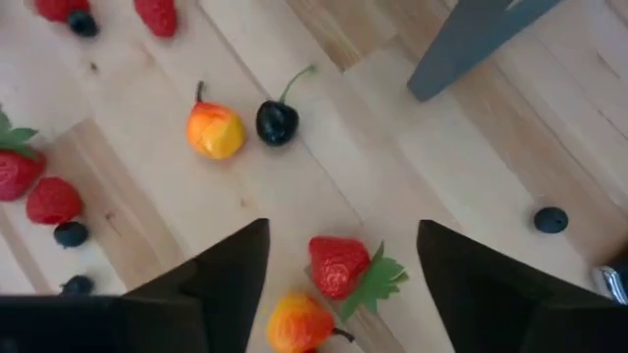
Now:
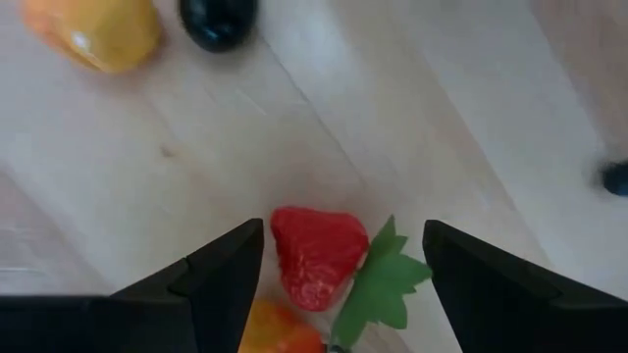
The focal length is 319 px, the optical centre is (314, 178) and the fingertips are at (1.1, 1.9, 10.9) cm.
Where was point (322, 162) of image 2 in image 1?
[336, 210]
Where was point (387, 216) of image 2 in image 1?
[378, 241]
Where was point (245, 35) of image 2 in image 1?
[291, 137]
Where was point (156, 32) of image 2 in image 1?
[244, 137]
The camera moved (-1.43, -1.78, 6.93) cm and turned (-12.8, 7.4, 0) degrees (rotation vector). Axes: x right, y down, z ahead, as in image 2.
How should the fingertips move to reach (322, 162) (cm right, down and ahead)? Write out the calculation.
In image 1: (336, 210)
Lens distortion: small
With the camera's turn undone = (336, 210) rotated by (12.8, -7.4, 0) degrees = (295, 138)
Shift in x = 295 − 322 = -27 px
Pixels from centre = 295 − 314 = -19 px
Depth = (focal length × move right − pixels from centre × move ahead) ÷ shift = (319 × (-1.43) − (-19) × 6.93) ÷ (-27) = (-456.17 − (-131.67)) ÷ (-27) = -324.5 ÷ (-27) = 12.0 cm
Right of the camera = (x − centre x) × depth ÷ focal length = (322 − 314) × 12.0 ÷ 319 = 0.3 cm
Down from the camera = (y − centre y) × depth ÷ focal length = (162 − 178) × 12.0 ÷ 319 = -0.6 cm
From the fingertips = (right, down, depth) − fingertips = (0.3, -0.6, 12.0) − (1.1, 1.9, 10.9) = (-0.8, -2.5, 1.1) cm
Between the fingers? no
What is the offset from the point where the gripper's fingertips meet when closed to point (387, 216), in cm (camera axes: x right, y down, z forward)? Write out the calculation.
In image 1: (378, 241)
Lens distortion: small
With the camera's turn undone = (378, 241) rotated by (12.8, -7.4, 0) degrees = (335, 168)
Shift in x = 335 − 387 = -52 px
Pixels from centre = 335 − 314 = 21 px
Depth = (focal length × move right − pixels from centre × move ahead) ÷ shift = (319 × (-1.43) − 21 × 6.93) ÷ (-52) = (-456.17 − 145.53) ÷ (-52) = -601.7 ÷ (-52) = 11.6 cm
Right of the camera = (x − centre x) × depth ÷ focal length = (387 − 314) × 11.6 ÷ 319 = 2.7 cm
Down from the camera = (y − centre y) × depth ÷ focal length = (216 − 178) × 11.6 ÷ 319 = 1.4 cm
From the fingertips = (right, down, depth) − fingertips = (2.7, 1.4, 11.6) − (1.1, 1.9, 10.9) = (1.6, -0.5, 0.7) cm
Between the fingers? maybe
